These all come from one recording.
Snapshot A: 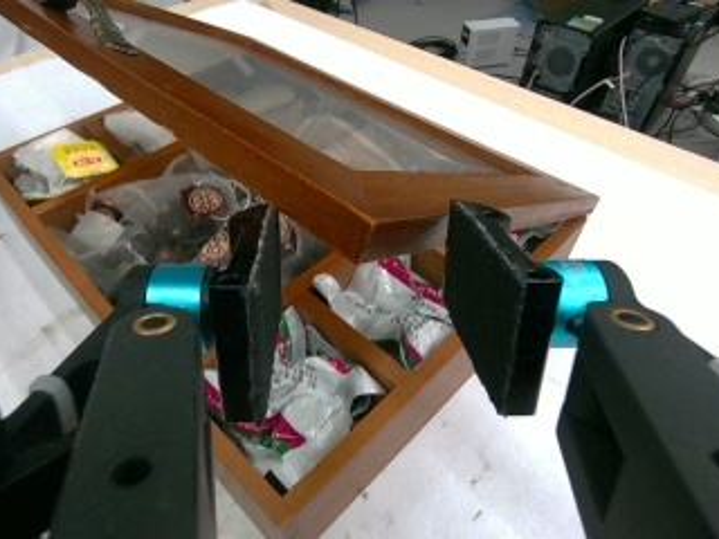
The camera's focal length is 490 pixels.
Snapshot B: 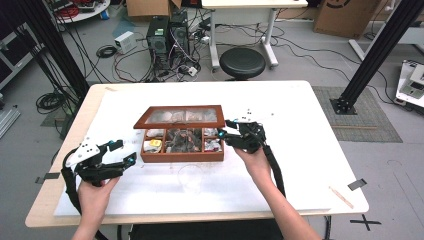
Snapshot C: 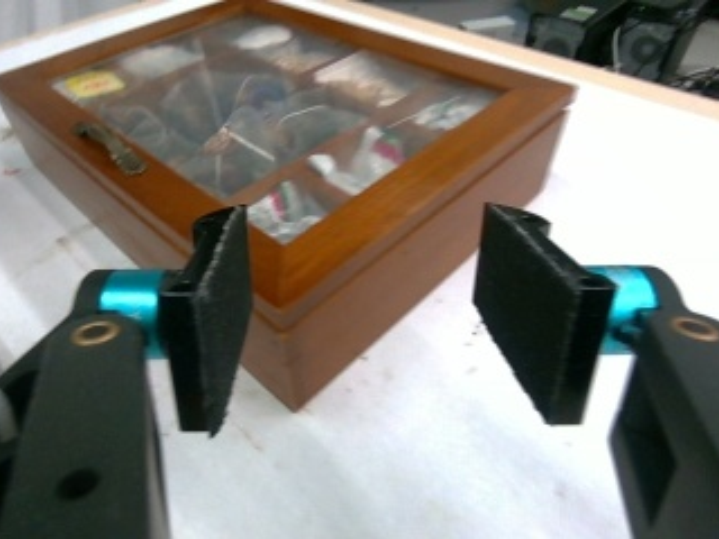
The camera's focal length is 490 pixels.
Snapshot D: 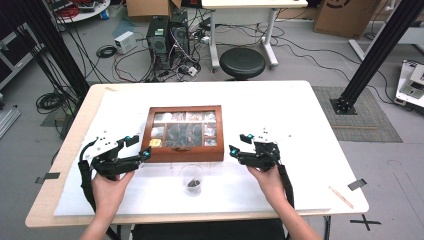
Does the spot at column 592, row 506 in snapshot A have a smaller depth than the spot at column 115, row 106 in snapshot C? Yes.
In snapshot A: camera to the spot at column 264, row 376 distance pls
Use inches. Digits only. 3.6
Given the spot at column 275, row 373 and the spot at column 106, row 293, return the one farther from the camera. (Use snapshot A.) spot at column 106, row 293
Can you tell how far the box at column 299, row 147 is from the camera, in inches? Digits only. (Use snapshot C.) 9.0
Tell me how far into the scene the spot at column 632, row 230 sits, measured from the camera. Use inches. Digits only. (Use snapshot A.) 12.3
